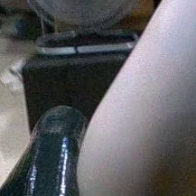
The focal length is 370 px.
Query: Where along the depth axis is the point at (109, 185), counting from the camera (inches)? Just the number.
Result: 2.3
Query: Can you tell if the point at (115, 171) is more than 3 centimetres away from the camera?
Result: yes
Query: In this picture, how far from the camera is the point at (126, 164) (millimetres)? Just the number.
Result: 57
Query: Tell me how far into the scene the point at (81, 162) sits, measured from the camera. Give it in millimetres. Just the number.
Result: 64
